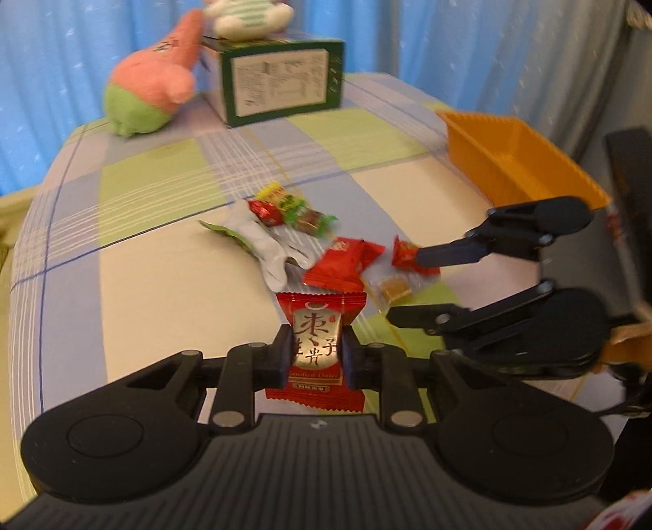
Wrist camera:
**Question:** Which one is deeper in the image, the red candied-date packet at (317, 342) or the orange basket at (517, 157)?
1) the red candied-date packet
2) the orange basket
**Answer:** 2) the orange basket

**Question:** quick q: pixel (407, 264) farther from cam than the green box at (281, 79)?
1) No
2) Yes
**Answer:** 1) No

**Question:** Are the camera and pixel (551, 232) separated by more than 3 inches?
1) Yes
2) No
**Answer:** 1) Yes

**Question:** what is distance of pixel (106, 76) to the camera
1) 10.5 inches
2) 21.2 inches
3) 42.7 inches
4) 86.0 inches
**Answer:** 2) 21.2 inches

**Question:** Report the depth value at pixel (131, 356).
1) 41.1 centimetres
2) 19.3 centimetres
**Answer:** 2) 19.3 centimetres

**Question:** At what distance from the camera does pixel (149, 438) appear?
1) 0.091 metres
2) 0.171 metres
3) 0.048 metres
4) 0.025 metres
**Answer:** 3) 0.048 metres

